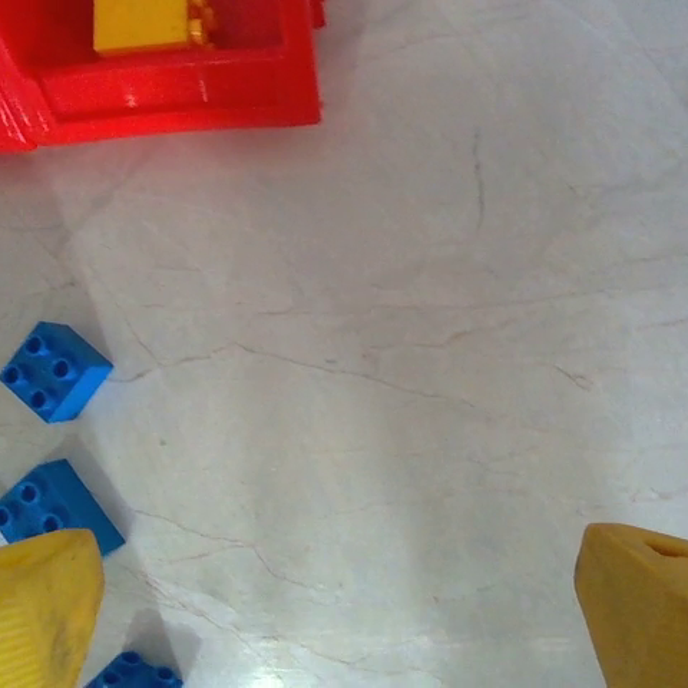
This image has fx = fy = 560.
Operator: Moving sideways, through which edge could the yellow lego at pixel (126, 25) leave the frame after the shorter trip: right or left?
(A) right (B) left
Robot: B
Operator: Sorting detections by x ascending, would the blue brick at pixel (56, 371) come after or before an object sitting exactly at the image centre?
(A) before (B) after
Robot: A
